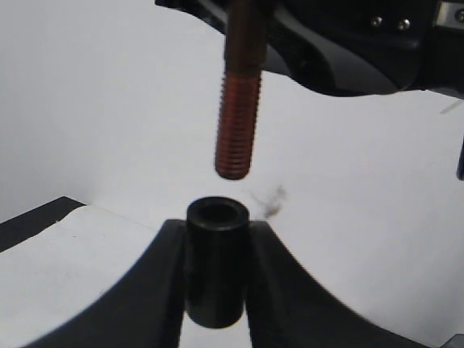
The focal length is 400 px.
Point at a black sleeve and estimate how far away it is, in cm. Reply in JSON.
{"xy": [216, 271], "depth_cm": 10.5}
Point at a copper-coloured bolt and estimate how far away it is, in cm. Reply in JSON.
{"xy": [238, 99], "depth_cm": 9.2}
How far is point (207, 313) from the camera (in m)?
0.11
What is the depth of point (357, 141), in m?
0.63
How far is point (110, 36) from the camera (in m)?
0.76
